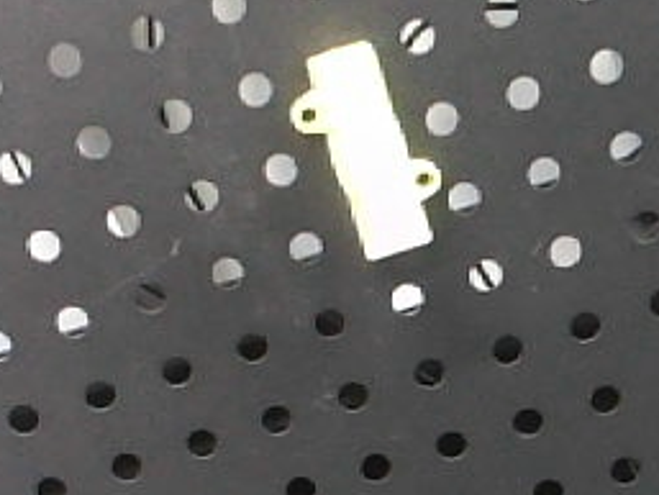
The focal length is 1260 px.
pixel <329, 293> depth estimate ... 0.236 metres
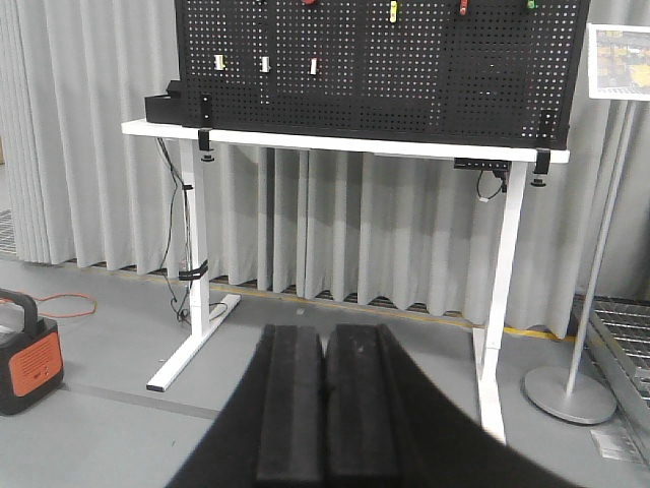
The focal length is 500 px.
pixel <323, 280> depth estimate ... 2.201 metres
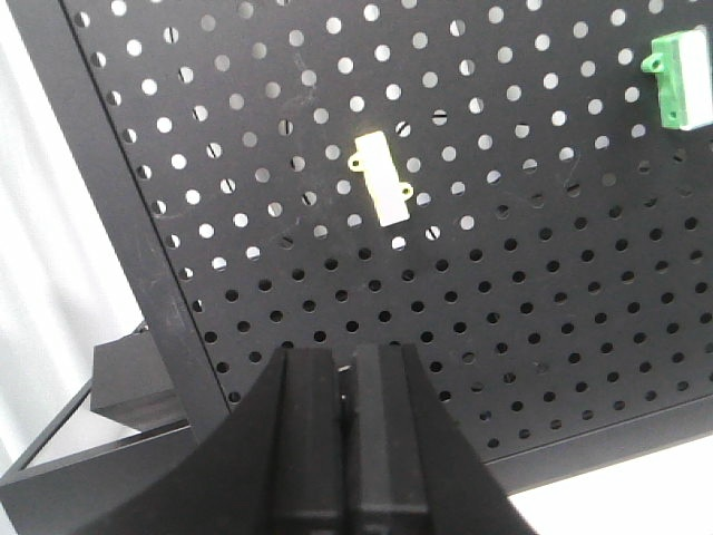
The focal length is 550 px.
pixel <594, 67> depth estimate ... 0.223 metres
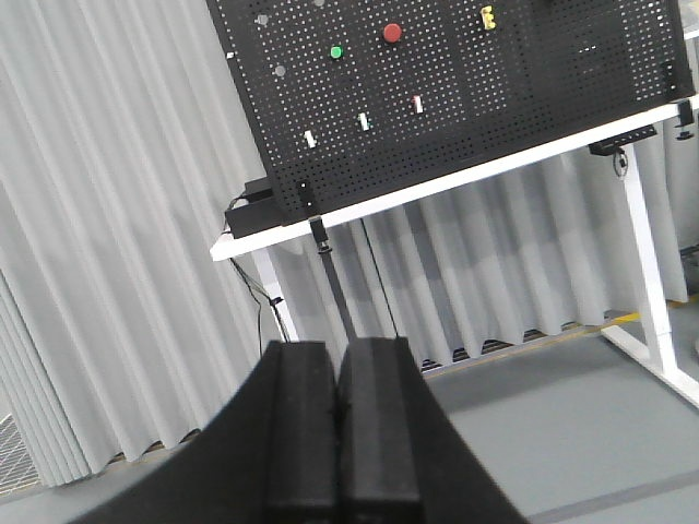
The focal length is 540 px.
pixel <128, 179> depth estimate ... 1.884 metres
